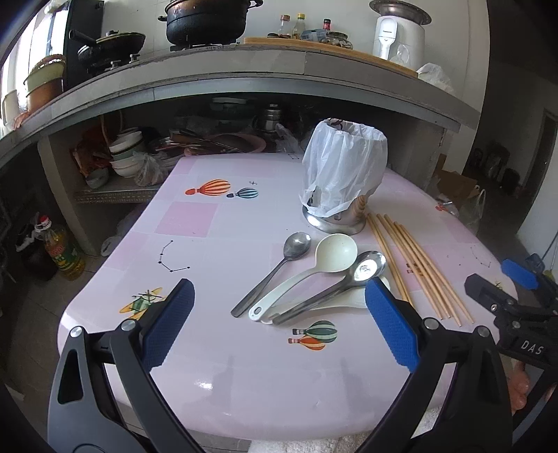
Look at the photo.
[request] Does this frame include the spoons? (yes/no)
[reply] Yes
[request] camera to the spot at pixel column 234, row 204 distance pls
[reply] Roughly 394 mm
